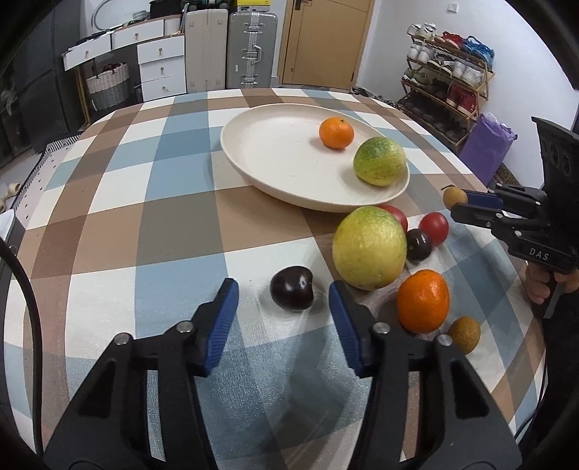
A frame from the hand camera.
Quick one: the spot at pixel [397, 103] nearer the lens than the spot at pixel [129, 189]? Answer: no
What's the distance between the spot at pixel [129, 189] and the spot at pixel [392, 132], in cm? A rough figure will do. Digits only. Answer: 40
How far is the spot at pixel [392, 132] from me, looking through this camera, in cm? A rough figure will do. Digits only. Answer: 33
Between the spot at pixel [411, 170] and the spot at pixel [397, 103], how far is it, in cm? A rough figure will do. Digits only. Answer: 169
Is it the case that the spot at pixel [380, 110] is closer to the camera than the spot at pixel [468, 191]? Answer: no
Could you work out the distance between the spot at pixel [468, 191] and the spot at pixel [134, 68], in cm? A rough figure will do. Digits only. Answer: 200
